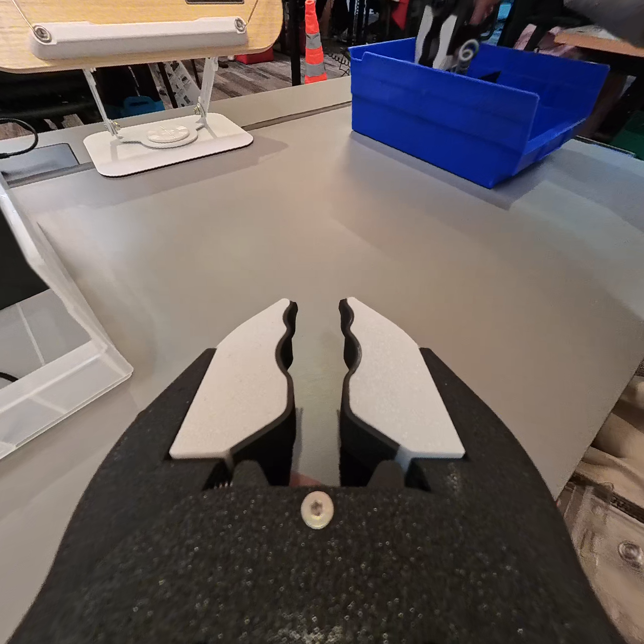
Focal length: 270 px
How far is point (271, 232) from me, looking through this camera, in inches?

12 in.

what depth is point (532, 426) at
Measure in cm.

18 cm.

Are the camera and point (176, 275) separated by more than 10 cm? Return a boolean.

True

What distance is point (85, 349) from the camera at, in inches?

6 in.

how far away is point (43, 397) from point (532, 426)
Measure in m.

0.28 m.

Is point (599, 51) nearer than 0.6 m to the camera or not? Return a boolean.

False

